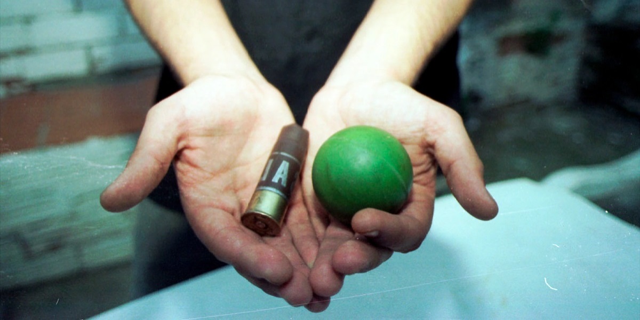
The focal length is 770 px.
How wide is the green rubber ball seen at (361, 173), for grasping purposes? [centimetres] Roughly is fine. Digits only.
5
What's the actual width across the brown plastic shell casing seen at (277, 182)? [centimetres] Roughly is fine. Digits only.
2
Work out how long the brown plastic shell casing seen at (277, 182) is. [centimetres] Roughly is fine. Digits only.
6
